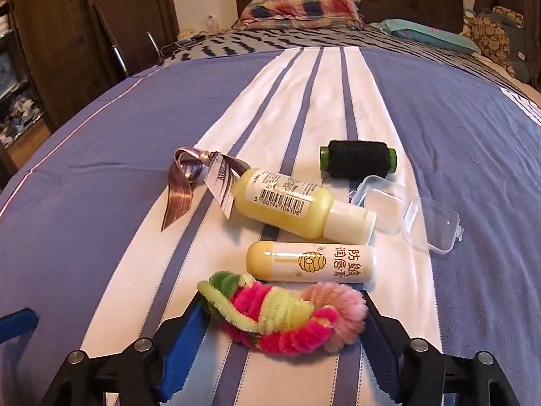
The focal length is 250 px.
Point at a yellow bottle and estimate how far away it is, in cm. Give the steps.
Position in the image: (305, 209)
Edges: (237, 183), (371, 234)
Apparent size = sqrt((371 - 237)^2 + (234 - 183)^2) = 143 px
True size ≈ 8.0 cm
Depth = focal length * true size / apparent size = 250 * 8.0 / 143 = 14.0 cm
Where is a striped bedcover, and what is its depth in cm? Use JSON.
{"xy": [70, 244], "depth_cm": 16.5}
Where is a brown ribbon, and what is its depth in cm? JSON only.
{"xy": [185, 168], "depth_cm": 17.9}
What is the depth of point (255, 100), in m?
0.297
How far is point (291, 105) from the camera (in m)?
0.273
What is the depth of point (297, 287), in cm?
12.5
